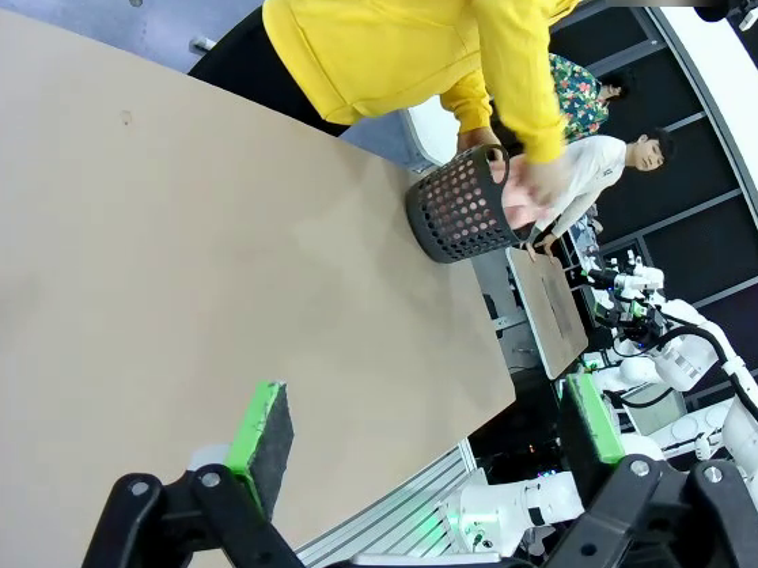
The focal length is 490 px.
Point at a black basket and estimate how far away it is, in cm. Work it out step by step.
Location: (458, 219)
Edges: (450, 162), (479, 254)
Span in the image = √((479 − 450)² + (254 − 162)²) = 96 px
Actual span ≈ 19.8 cm
Depth = focal length × actual span ÷ span in the image = 490 × 19.8 ÷ 96 = 101.1 cm
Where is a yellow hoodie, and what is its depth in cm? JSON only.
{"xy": [443, 7], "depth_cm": 72.5}
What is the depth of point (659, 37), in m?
4.366
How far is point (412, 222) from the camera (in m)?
1.015
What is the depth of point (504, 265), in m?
2.461
